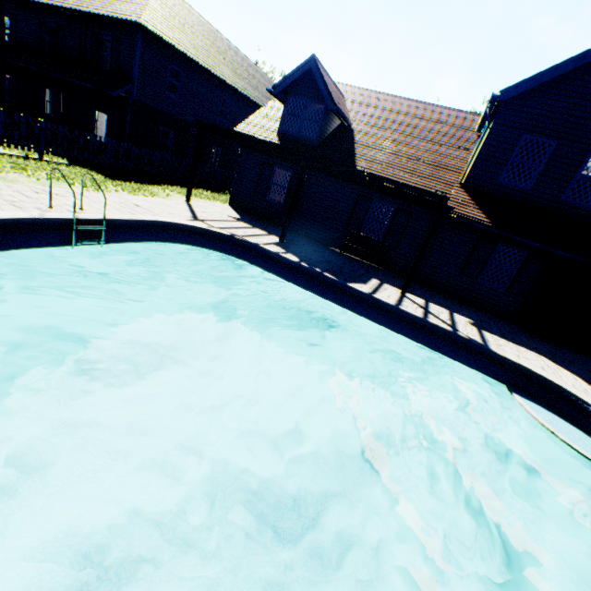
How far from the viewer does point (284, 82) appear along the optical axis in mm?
12773

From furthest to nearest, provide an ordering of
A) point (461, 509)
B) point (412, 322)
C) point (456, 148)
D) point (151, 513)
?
point (456, 148), point (412, 322), point (461, 509), point (151, 513)

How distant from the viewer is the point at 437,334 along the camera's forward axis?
7.94 meters

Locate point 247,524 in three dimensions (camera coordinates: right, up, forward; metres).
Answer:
(-0.73, -3.48, 4.48)

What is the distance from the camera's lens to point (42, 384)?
218 inches

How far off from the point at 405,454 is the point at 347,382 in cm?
230

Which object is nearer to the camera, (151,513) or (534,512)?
(151,513)

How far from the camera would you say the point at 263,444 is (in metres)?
5.86

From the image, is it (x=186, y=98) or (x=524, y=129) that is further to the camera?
(x=186, y=98)

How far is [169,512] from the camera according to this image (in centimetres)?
430

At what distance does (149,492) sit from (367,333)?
20.9 ft

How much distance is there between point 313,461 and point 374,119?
49.8 feet

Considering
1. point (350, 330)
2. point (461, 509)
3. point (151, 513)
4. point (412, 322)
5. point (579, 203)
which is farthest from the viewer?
point (579, 203)

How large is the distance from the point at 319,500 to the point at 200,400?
3049 mm

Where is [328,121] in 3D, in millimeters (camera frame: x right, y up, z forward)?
(1477, 7842, 13312)

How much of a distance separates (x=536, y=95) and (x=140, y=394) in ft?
47.9

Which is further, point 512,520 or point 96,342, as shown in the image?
point 96,342

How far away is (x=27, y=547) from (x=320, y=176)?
13570mm

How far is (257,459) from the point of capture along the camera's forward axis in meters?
5.52

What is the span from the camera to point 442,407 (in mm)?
7312

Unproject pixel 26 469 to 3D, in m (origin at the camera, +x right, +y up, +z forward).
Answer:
(-3.85, -2.49, 4.23)

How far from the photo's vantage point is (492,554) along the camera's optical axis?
4.78 metres

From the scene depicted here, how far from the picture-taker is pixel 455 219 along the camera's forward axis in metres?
10.3
